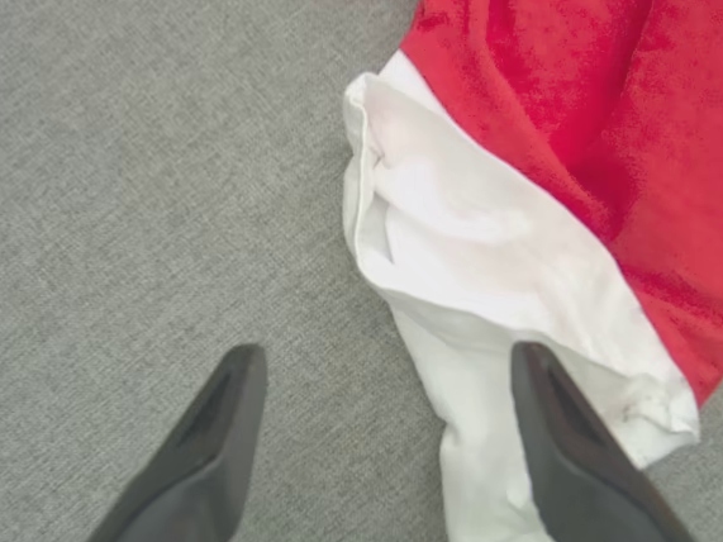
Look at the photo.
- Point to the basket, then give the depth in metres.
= not in the image
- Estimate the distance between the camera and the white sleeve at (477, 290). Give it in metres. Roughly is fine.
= 0.16
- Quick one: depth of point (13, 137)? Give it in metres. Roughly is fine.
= 0.19
